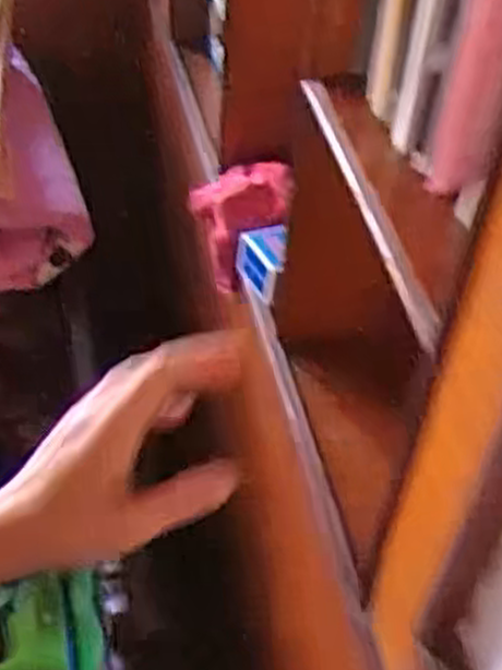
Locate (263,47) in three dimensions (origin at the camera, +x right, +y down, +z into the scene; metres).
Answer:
(0.012, -0.350, 1.182)

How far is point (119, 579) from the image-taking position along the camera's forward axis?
886mm

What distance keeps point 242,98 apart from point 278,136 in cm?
7.8

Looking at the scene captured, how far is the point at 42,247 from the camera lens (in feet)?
4.03

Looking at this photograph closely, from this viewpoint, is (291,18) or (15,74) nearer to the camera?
(291,18)

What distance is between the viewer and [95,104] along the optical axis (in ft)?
5.03

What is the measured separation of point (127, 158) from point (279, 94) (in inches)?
17.55

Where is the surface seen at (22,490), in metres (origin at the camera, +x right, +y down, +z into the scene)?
(-0.122, 0.082, 0.451)

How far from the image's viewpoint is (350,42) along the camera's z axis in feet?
3.59

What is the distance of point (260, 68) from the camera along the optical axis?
48.03 inches

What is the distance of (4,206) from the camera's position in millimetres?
1133

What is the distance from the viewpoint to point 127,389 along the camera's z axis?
1.526 feet

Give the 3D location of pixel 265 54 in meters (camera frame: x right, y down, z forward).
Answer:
(0.015, -0.344, 1.188)

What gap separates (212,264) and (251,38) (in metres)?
0.34

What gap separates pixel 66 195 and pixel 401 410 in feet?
2.90

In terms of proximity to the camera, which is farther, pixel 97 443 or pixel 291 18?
pixel 291 18

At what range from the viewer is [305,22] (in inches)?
43.68

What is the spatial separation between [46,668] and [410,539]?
0.63 metres

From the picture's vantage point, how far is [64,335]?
4.033 ft

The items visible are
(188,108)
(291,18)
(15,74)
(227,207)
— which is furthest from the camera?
(15,74)

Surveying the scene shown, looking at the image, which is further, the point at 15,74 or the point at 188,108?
the point at 15,74

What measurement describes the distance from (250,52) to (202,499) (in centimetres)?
87.0

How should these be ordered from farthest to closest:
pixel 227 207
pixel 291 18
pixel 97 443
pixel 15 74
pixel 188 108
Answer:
pixel 15 74
pixel 188 108
pixel 291 18
pixel 227 207
pixel 97 443
